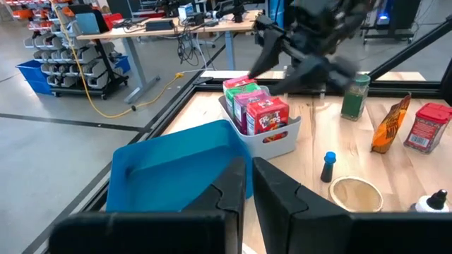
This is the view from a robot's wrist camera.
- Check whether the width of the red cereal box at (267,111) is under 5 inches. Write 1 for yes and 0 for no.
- 1
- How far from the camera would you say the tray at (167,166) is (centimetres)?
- 51.9 centimetres from the camera.
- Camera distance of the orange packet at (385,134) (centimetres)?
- About 44.9 centimetres.
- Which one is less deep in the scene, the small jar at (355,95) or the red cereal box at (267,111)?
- The red cereal box is closest.
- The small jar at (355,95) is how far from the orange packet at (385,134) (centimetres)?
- Around 12.8 centimetres.
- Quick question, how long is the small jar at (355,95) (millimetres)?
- I make the small jar at (355,95) about 111 millimetres.
